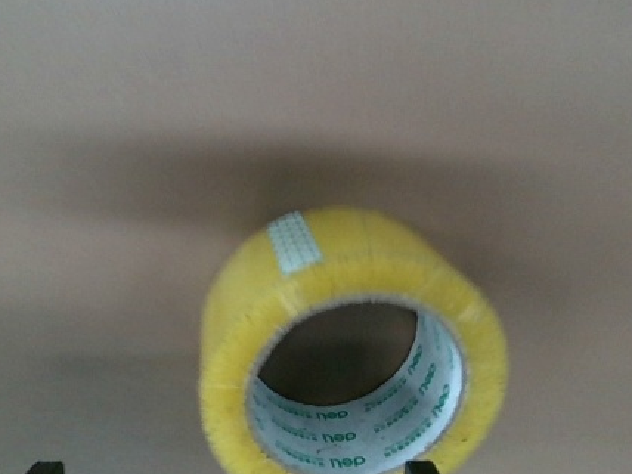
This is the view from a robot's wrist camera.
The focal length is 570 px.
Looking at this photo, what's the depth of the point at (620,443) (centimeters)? 29.0
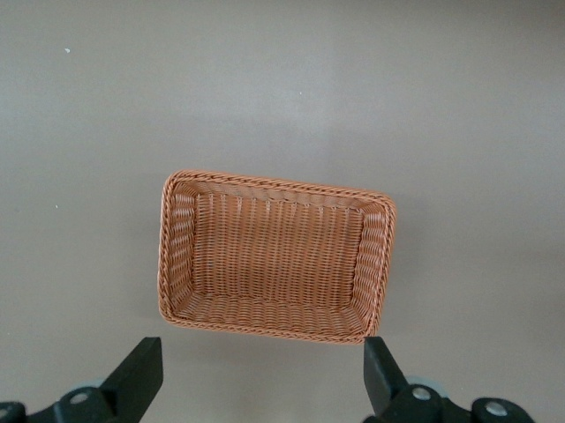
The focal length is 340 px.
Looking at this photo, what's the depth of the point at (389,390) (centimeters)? 11.3
